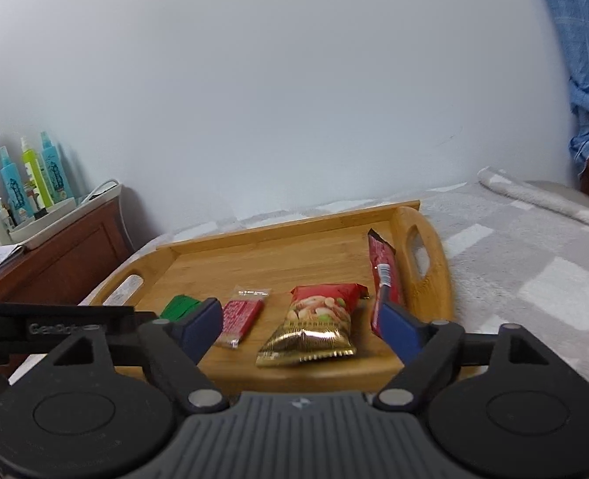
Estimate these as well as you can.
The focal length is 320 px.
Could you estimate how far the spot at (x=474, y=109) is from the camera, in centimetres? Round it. 48 cm
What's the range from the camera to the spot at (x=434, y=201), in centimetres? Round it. 46 cm
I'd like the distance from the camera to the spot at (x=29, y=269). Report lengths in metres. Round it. 0.41 m
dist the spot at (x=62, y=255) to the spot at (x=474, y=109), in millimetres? 785 mm
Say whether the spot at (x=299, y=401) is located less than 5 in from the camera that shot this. yes
